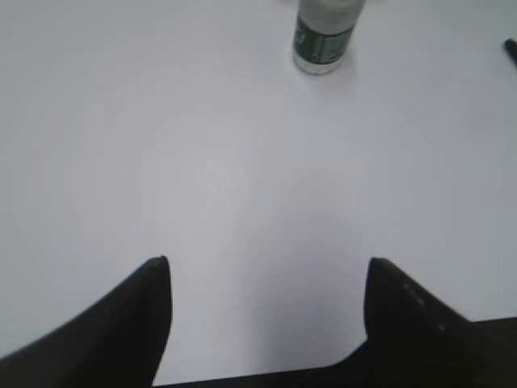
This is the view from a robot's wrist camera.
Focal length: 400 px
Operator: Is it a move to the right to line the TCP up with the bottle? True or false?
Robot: true
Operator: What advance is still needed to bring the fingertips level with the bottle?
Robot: 11.3 in
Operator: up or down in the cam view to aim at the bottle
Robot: up
